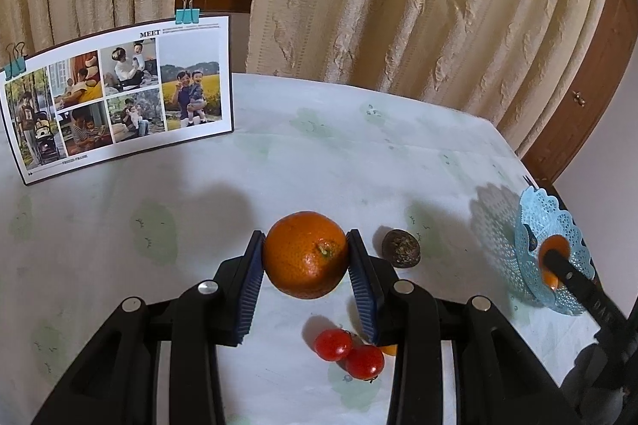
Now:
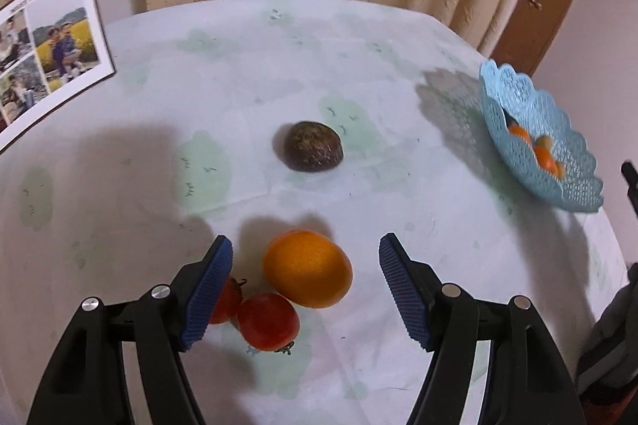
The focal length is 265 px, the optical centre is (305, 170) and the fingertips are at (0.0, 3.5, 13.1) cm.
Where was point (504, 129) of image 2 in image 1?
[526, 248]
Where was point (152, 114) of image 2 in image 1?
[275, 188]
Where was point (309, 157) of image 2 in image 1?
[400, 259]
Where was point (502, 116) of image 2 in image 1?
[527, 242]
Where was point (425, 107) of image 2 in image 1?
[474, 221]
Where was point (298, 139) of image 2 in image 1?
[396, 245]
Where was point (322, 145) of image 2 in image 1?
[410, 252]
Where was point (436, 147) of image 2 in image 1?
[476, 257]
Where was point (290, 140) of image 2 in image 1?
[389, 243]
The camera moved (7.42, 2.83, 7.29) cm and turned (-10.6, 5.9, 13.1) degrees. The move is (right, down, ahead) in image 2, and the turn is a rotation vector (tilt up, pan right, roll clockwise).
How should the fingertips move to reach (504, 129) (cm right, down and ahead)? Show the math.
Same point in image 1: (526, 248)
Lens distortion: too large to triangulate
Depth ≈ 17.6 cm
Right of the camera ≈ 16.9 cm
Down from the camera ≈ -3.4 cm
From the fingertips = (right, down, depth) - fingertips = (16.9, -3.4, 17.6) - (0.0, 3.5, 13.1) = (16.9, -6.9, 4.5) cm
Would closing now pinch that exact spot? no
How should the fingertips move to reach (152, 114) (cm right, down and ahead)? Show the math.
Same point in image 1: (275, 188)
Lens distortion: too large to triangulate
Depth ≈ 19.3 cm
Right of the camera ≈ -12.9 cm
Down from the camera ≈ -4.7 cm
From the fingertips = (right, down, depth) - fingertips = (-12.9, -4.7, 19.3) - (0.0, 3.5, 13.1) = (-12.9, -8.2, 6.2) cm
Would closing now pinch that exact spot? no
